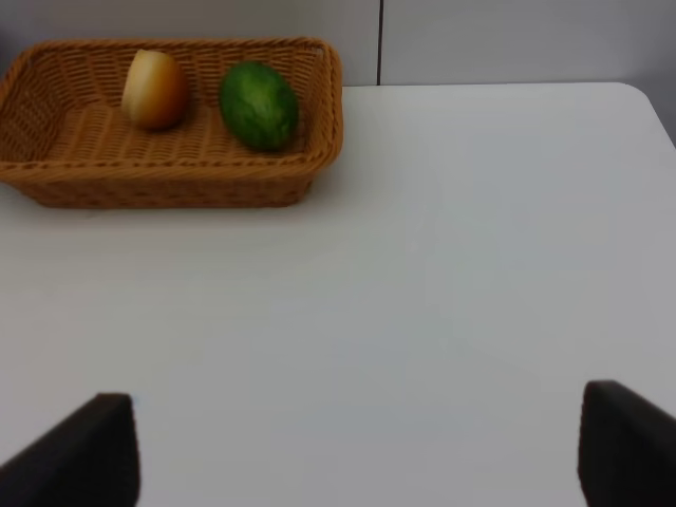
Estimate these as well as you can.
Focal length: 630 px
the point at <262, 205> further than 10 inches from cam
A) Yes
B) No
A) Yes
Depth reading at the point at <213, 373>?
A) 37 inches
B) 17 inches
B) 17 inches
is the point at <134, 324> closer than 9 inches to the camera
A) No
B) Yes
A) No
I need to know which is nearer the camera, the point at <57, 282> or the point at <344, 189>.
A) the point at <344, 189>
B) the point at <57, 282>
B) the point at <57, 282>
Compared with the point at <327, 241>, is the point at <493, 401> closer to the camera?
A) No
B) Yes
B) Yes
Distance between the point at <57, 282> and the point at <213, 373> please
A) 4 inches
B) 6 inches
B) 6 inches
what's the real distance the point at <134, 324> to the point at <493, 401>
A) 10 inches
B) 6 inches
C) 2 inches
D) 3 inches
A) 10 inches
